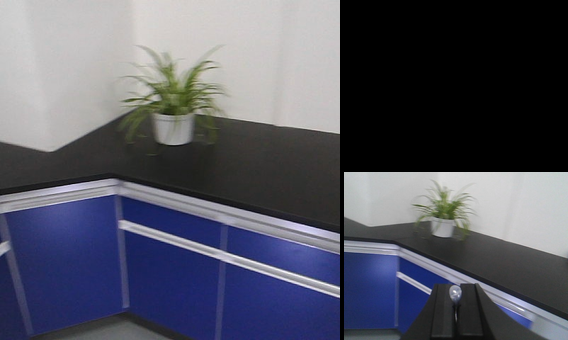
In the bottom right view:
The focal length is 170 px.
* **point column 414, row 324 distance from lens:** 8 centimeters
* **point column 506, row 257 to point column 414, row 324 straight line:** 98 centimeters
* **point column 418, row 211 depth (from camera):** 146 centimeters
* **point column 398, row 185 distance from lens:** 124 centimeters
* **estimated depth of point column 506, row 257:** 100 centimeters
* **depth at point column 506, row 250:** 112 centimeters
